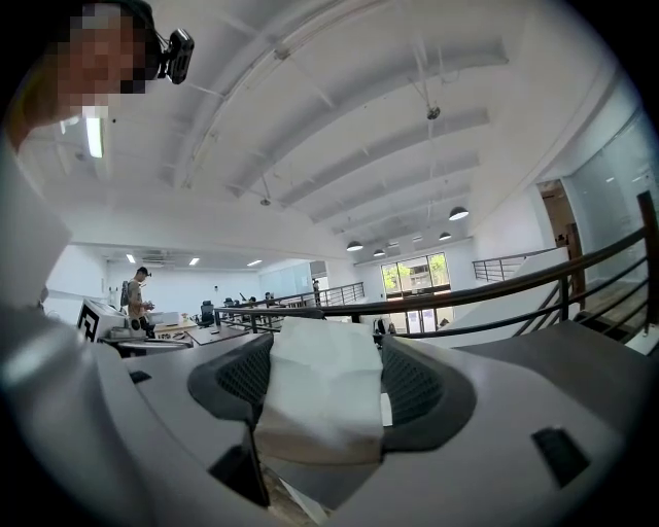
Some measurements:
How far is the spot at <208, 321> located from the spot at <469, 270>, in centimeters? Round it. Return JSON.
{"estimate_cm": 1060}
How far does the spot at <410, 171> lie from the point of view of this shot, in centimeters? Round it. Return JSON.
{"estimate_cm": 371}
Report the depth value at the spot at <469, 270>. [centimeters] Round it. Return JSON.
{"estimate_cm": 549}
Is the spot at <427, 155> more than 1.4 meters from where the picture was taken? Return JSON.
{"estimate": true}
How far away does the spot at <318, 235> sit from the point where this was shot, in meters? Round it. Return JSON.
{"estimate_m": 5.98}
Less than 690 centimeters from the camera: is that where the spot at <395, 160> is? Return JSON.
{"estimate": true}
